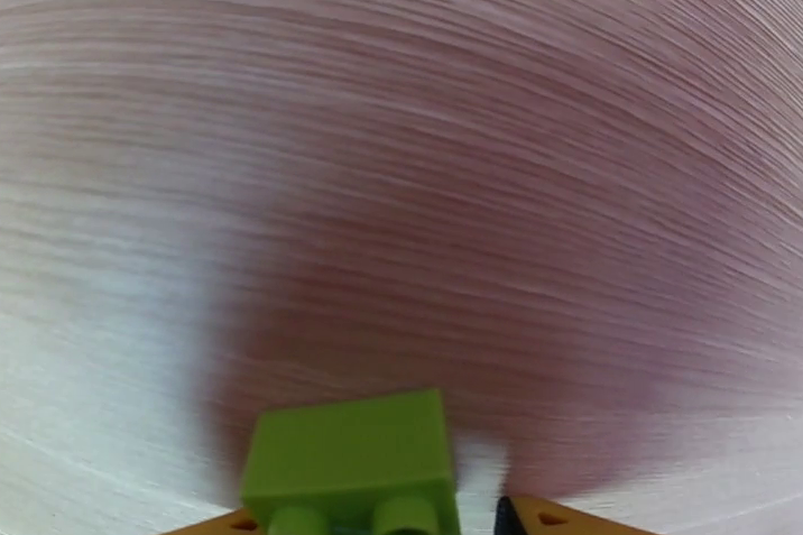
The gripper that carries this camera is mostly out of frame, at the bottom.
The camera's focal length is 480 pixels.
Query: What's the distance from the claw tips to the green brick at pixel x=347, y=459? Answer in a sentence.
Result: The straight-line distance between the gripper tips and the green brick at pixel x=347, y=459 is 35 mm.
